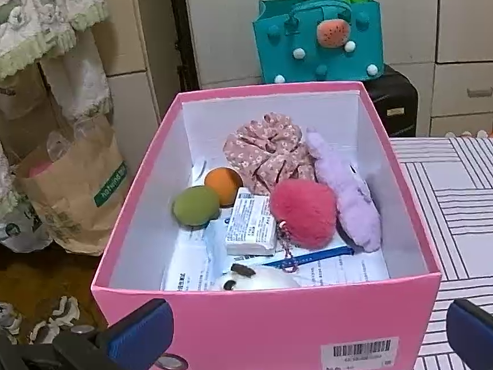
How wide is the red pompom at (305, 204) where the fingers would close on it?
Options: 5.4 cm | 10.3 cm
5.4 cm

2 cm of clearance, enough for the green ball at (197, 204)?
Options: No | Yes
No

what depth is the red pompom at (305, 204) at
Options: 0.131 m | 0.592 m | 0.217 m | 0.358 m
0.358 m

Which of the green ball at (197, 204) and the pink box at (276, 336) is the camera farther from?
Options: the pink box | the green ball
the green ball

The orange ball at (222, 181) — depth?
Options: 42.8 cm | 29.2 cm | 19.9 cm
42.8 cm

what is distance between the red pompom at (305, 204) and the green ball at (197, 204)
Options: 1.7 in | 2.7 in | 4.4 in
4.4 in

